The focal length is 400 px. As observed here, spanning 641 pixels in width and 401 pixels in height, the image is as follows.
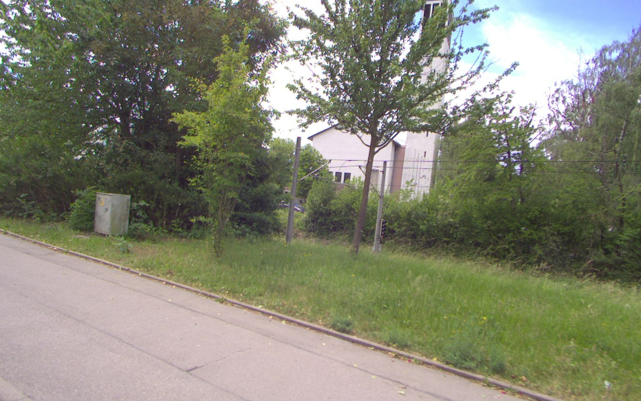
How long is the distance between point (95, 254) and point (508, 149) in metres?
25.0

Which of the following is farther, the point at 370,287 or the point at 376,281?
the point at 376,281

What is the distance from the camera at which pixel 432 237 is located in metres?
30.9

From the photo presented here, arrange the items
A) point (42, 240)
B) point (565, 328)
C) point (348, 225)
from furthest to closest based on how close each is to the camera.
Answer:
1. point (348, 225)
2. point (42, 240)
3. point (565, 328)

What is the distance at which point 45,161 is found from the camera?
11.8m

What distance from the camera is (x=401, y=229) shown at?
108ft

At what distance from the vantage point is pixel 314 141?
70772mm

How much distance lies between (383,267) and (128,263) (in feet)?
16.3

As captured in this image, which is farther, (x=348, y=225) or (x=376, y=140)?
(x=348, y=225)

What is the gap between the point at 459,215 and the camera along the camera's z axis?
28863 millimetres

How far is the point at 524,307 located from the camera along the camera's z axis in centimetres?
589

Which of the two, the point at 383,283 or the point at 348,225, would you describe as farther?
the point at 348,225

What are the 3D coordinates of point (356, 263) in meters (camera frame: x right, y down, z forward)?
(0.79, 1.35, 8.88)

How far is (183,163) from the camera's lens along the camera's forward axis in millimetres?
15281

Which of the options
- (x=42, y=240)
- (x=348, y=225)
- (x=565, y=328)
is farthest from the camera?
(x=348, y=225)

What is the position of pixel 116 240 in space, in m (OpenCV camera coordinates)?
(-4.50, 0.86, 8.87)

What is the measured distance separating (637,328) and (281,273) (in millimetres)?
4778

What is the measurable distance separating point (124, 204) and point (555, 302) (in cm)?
997

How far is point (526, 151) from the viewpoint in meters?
26.1

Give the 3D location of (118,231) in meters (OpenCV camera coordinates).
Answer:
(-5.23, 0.78, 10.38)

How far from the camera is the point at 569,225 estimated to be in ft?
85.8

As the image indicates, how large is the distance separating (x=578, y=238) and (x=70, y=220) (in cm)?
2765

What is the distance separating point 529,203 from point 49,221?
87.2 ft
